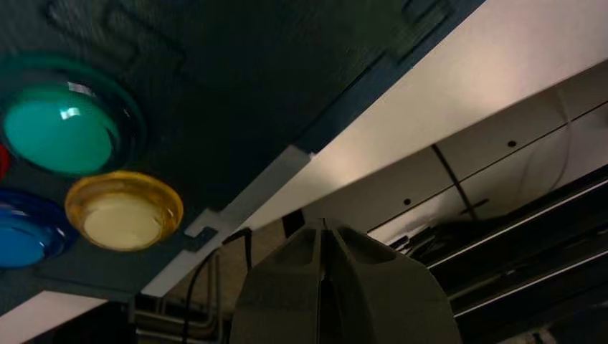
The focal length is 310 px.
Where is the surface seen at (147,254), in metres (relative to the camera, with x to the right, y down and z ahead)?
(-0.061, 0.031, 0.121)

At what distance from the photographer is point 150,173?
9.4 cm

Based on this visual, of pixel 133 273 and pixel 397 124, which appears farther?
pixel 397 124

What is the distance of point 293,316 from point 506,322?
0.31m

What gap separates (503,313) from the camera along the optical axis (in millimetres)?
293

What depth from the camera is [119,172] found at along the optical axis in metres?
0.09

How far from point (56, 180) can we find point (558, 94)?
525mm

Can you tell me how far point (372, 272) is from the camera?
0.08m

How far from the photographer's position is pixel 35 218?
0.09 m

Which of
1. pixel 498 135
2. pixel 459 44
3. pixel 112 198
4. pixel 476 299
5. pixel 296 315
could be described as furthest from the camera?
pixel 498 135

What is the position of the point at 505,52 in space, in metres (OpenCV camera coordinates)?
(0.132, -0.080, 0.200)

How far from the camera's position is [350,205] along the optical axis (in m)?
0.49

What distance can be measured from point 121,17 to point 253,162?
5.0 centimetres

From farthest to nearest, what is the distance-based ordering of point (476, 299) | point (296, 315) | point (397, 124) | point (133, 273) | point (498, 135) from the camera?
point (498, 135) → point (476, 299) → point (397, 124) → point (133, 273) → point (296, 315)

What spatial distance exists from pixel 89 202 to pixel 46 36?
4.5cm

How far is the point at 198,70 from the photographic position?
0.08 meters

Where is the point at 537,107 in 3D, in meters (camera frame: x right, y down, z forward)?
(0.314, -0.091, 0.412)

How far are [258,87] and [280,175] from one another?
0.03 m

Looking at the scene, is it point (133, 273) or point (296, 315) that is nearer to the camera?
point (296, 315)

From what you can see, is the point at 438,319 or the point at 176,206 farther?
the point at 176,206

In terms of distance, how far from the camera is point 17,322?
0.31 m

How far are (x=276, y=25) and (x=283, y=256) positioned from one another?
6.4cm

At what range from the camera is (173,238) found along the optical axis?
0.12 m
